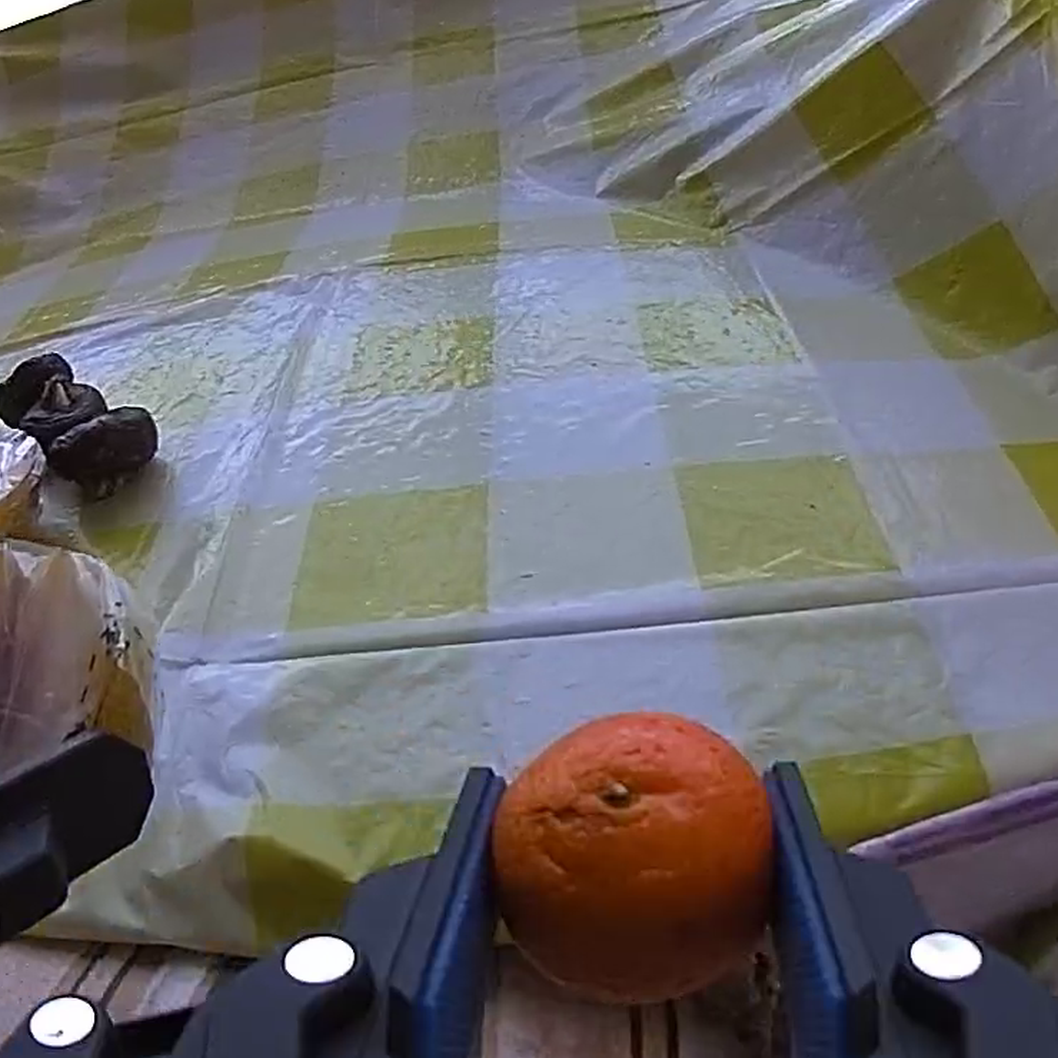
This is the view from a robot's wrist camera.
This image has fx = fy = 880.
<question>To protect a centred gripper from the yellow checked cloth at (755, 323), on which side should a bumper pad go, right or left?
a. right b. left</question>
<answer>a.</answer>
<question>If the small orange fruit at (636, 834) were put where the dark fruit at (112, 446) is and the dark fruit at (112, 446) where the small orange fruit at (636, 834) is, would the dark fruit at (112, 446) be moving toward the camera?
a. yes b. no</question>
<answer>a.</answer>
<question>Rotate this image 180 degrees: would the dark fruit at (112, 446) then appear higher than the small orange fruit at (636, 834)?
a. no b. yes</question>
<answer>a.</answer>
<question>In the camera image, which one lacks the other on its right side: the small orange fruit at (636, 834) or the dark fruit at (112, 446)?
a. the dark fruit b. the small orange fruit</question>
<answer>b.</answer>
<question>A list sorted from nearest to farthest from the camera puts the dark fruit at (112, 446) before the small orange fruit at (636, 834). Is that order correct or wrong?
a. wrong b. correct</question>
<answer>a.</answer>
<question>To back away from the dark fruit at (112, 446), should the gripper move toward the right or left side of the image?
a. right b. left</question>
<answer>a.</answer>
